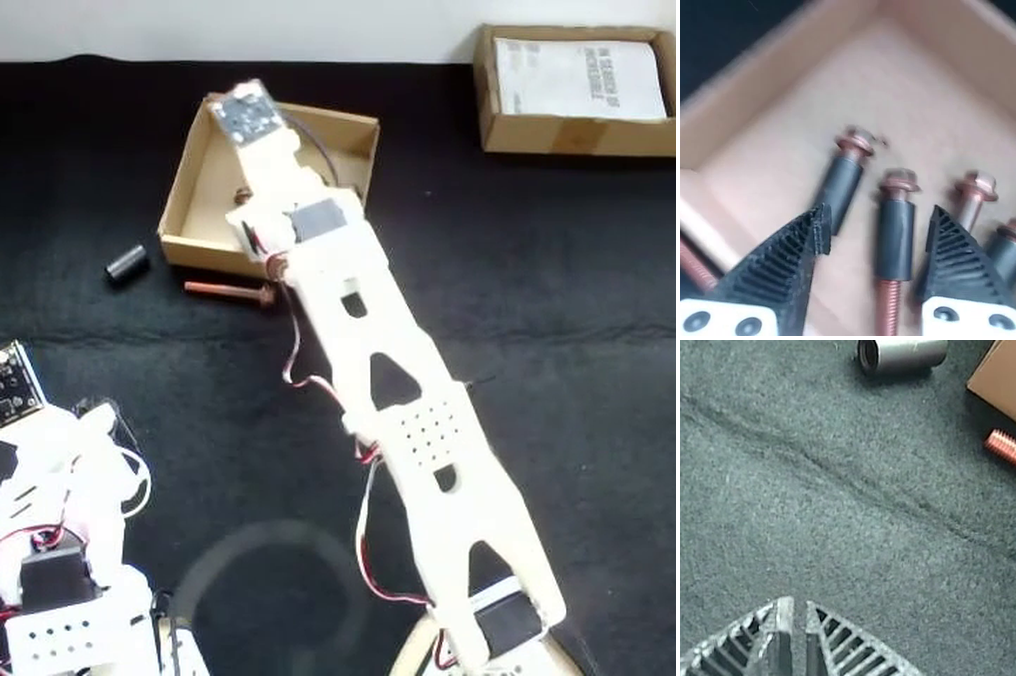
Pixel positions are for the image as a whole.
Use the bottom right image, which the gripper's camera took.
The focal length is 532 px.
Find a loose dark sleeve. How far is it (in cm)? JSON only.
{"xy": [902, 349], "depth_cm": 21.5}
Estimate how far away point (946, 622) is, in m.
0.196
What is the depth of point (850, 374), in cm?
22.6
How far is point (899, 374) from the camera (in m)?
0.229
